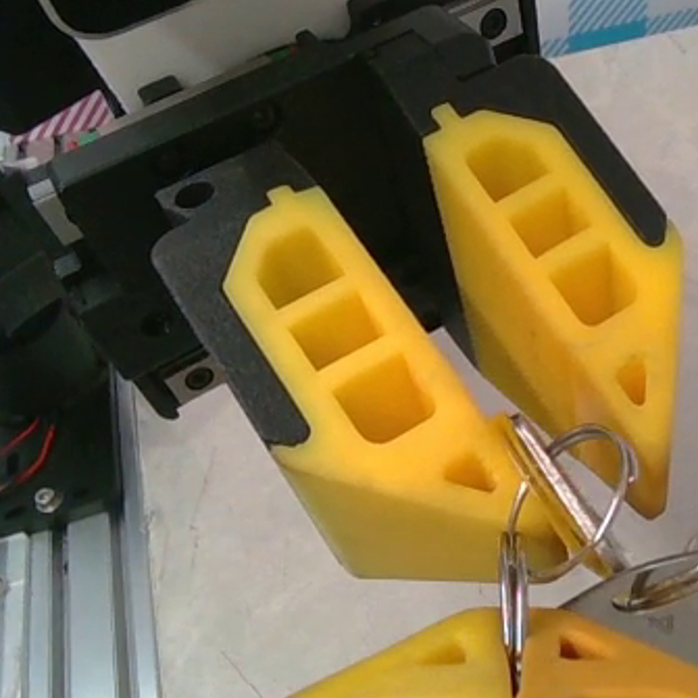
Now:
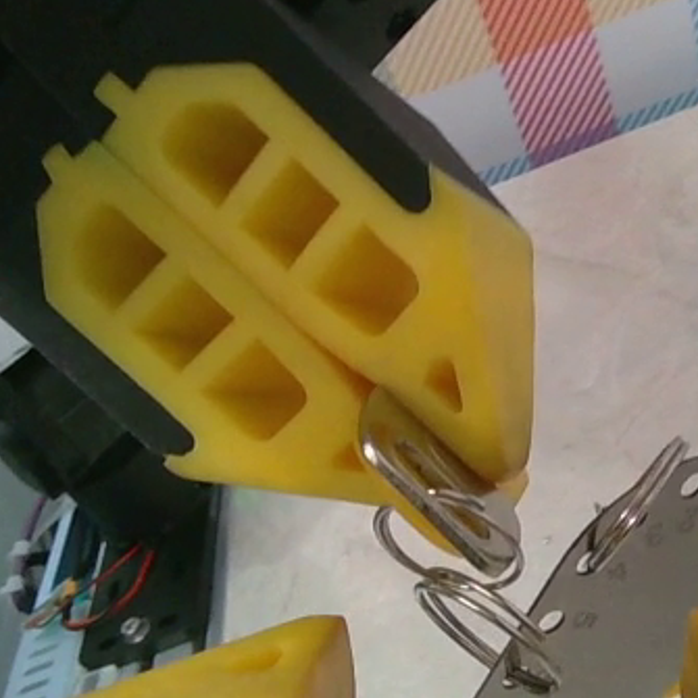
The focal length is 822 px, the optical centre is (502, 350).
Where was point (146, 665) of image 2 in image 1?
[60, 537]
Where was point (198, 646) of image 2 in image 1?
[119, 515]
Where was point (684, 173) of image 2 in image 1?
hidden
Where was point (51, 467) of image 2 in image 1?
out of view
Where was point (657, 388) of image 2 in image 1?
hidden
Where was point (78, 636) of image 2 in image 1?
out of view
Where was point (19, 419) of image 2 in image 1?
out of view
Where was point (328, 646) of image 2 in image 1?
on the gripper
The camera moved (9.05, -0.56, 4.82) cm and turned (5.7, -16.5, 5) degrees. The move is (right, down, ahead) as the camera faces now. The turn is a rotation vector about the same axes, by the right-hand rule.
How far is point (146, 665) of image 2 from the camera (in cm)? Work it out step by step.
In image 1: (60, 537)
Lens distortion: small
With the camera's turn undone = (60, 537) rotated by (-5.7, 16.5, -5) degrees = (342, 628)
Parallax in x = 342 - 146 = 196 px
Pixels from centre = 342 - 502 = -160 px
Depth = (focal length · move right - pixels from centre · move ahead) / parallax = (822 · 9.05 - (-160) · 4.82) / 196 = (7439.1 - (-771.2)) / 196 = 8210.3 / 196 = 41.9 cm
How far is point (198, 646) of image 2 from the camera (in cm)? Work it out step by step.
In image 1: (119, 515)
Lens distortion: small
With the camera's turn undone = (119, 515) rotated by (-5.7, 16.5, -5) degrees = (391, 606)
Parallax in x = 391 - 198 = 193 px
Pixels from centre = 391 - 502 = -111 px
Depth = (focal length · move right - pixels from centre · move ahead) / parallax = (822 · 9.05 - (-111) · 4.82) / 193 = (7439.1 - (-535.02)) / 193 = 7974.12 / 193 = 41.3 cm
